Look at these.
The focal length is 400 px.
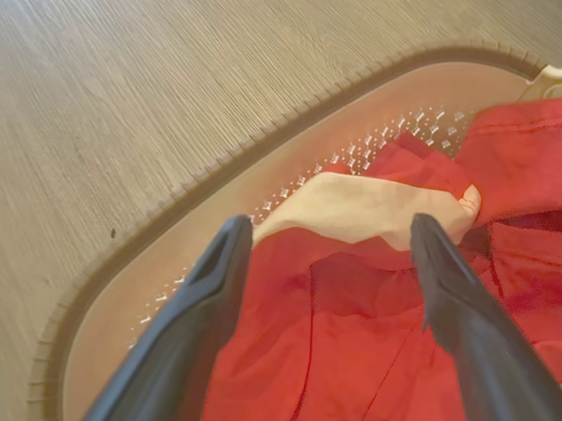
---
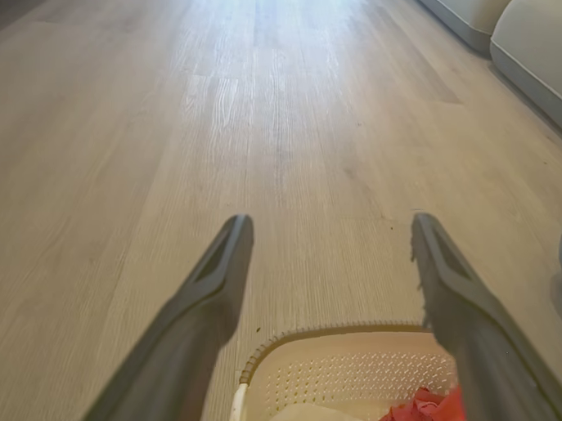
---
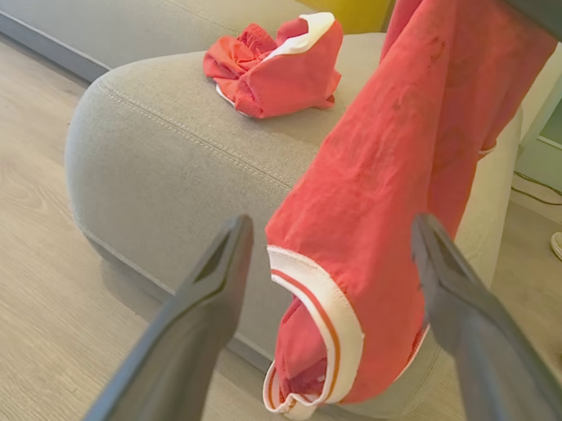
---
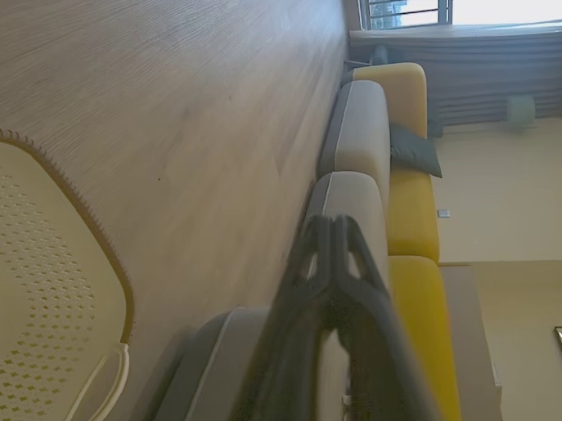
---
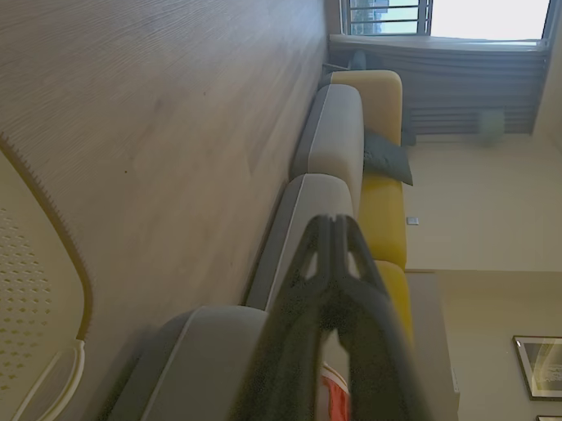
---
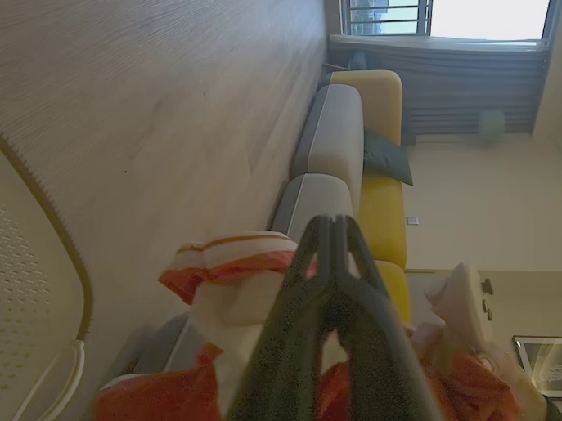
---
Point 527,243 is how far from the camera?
It's roughly 278.8 centimetres from the lens.
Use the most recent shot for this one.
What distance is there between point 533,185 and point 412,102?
Estimated: 143.4 centimetres.
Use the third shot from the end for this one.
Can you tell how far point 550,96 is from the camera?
Somewhere near 363.2 centimetres.
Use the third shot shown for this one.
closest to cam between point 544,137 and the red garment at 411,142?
The red garment at 411,142, by the look of it.
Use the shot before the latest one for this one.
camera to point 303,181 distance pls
195.5 centimetres.
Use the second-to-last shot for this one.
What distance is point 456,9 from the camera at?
The depth is 378.7 centimetres.
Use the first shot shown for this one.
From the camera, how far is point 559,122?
Approximately 18.2 centimetres.
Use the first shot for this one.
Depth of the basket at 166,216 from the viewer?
Close to 19.8 centimetres.
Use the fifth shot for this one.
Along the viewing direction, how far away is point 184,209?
Estimated at 107.8 centimetres.
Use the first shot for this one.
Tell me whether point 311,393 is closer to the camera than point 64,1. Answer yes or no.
yes
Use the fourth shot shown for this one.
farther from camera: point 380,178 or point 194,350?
I think point 380,178.
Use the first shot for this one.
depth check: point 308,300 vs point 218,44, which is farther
Point 218,44 is the farther one.
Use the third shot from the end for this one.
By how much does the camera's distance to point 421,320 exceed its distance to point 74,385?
It's 141.4 centimetres farther away.
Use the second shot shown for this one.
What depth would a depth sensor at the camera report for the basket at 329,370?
Approximately 49.4 centimetres.
